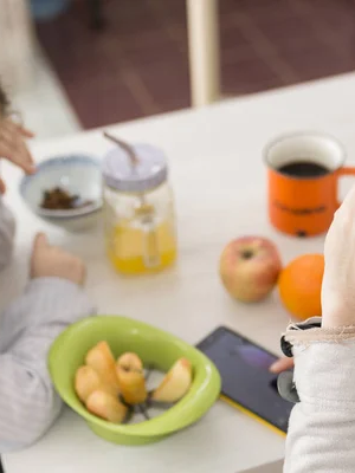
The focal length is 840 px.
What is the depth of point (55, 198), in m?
1.326
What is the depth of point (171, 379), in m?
0.994
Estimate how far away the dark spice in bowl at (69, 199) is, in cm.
128.4
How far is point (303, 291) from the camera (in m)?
1.081
